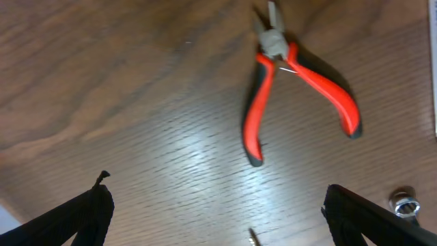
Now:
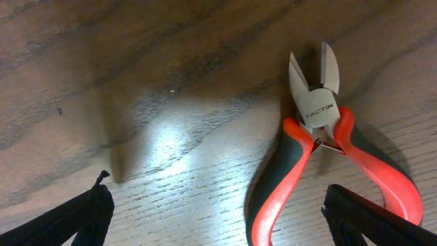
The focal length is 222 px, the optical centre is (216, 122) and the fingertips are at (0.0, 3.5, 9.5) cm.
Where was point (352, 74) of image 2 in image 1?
[295, 21]
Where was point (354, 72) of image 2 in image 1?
[297, 20]
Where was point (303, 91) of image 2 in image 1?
[262, 32]
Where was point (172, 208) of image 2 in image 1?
[191, 128]
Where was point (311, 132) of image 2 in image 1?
[271, 59]
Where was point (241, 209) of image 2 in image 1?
[238, 127]
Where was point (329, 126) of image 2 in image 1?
[283, 53]
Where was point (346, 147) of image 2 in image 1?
[296, 67]
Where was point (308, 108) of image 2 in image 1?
[267, 42]
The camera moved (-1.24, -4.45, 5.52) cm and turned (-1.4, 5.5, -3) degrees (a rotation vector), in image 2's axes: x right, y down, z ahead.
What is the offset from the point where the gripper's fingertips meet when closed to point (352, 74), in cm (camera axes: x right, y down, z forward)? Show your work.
In image 1: (295, 21)
Lens distortion: small
With the camera's turn undone = (295, 21) rotated by (1.4, -5.5, 3) degrees = (278, 21)
Parallax in x = 278 − 352 = -74 px
Pixels from centre = 278 − 216 = 62 px
Depth = (focal length × move right − pixels from centre × move ahead) ÷ parallax = (222 × (-1.24) − 62 × 5.52) ÷ (-74) = (-275.28 − 342.24) ÷ (-74) = -617.52 ÷ (-74) = 8.3 cm
Right of the camera = (x − centre x) × depth ÷ focal length = (352 − 216) × 8.3 ÷ 222 = 5.1 cm
Down from the camera = (y − centre y) × depth ÷ focal length = (74 − 122) × 8.3 ÷ 222 = -1.8 cm
Offset = (right, down, depth) − fingertips = (5.1, -1.8, 8.3) − (0.0, 3.5, 9.5) = (5.1, -5.3, -1.2) cm
Between the fingers? no
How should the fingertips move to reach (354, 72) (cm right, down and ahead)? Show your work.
In image 1: (297, 20)
Lens distortion: small
With the camera's turn undone = (297, 20) rotated by (1.4, -5.5, 3) degrees = (280, 20)
Parallax in x = 280 − 354 = -74 px
Pixels from centre = 280 − 216 = 64 px
Depth = (focal length × move right − pixels from centre × move ahead) ÷ parallax = (222 × (-1.24) − 64 × 5.52) ÷ (-74) = (-275.28 − 353.28) ÷ (-74) = -628.56 ÷ (-74) = 8.5 cm
Right of the camera = (x − centre x) × depth ÷ focal length = (354 − 216) × 8.5 ÷ 222 = 5.3 cm
Down from the camera = (y − centre y) × depth ÷ focal length = (72 − 122) × 8.5 ÷ 222 = -1.9 cm
Offset = (right, down, depth) − fingertips = (5.3, -1.9, 8.5) − (0.0, 3.5, 9.5) = (5.3, -5.4, -1.0) cm
Between the fingers? no
